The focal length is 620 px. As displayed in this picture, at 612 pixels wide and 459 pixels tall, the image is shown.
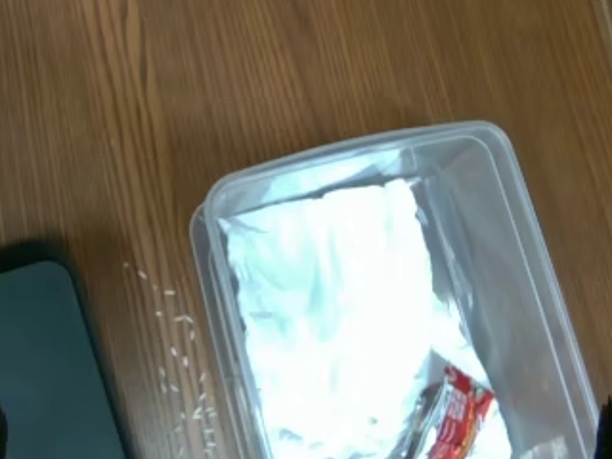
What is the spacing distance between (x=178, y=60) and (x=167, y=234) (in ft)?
0.40

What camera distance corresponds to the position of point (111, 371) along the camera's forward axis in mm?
393

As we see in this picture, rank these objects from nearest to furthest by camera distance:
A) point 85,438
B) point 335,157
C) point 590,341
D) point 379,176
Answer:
point 335,157, point 85,438, point 379,176, point 590,341

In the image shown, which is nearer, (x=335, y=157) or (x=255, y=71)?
(x=335, y=157)

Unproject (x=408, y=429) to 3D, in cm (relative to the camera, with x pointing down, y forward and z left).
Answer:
(12.9, 40.9, -6.6)

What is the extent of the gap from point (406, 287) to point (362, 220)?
55mm

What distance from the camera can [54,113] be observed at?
406 mm

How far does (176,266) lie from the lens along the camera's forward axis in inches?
16.20

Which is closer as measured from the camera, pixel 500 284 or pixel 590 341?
pixel 500 284

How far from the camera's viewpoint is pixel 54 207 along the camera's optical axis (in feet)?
1.31

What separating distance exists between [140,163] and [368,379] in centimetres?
20.7

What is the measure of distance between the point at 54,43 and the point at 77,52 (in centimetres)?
1.6

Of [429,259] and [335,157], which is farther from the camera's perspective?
[429,259]

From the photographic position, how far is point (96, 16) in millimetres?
421

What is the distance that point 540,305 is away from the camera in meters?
0.37

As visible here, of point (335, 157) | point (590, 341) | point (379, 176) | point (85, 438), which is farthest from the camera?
point (590, 341)

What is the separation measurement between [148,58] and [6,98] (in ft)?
0.31

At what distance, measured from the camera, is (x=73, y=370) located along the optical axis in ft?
1.26

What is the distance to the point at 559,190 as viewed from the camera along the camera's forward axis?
0.49m

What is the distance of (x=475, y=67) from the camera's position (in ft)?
1.60

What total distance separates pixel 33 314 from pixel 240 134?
177 mm

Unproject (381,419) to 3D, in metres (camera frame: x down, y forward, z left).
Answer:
(0.122, 0.407, -0.049)

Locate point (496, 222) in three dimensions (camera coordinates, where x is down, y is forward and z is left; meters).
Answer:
(-0.004, 0.386, -0.118)
